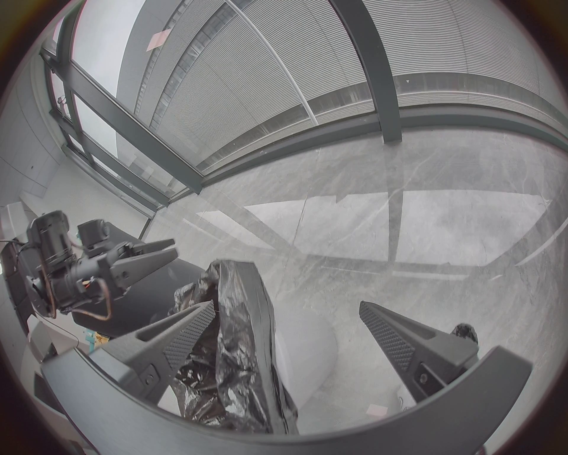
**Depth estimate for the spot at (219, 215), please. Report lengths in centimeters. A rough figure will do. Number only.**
82

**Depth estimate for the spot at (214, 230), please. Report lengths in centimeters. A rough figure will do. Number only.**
78

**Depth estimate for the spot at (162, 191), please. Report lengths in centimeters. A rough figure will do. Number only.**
204

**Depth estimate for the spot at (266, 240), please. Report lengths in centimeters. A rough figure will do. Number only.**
52

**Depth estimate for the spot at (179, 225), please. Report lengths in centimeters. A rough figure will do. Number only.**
124

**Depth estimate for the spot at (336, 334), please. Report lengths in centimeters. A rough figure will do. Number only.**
27

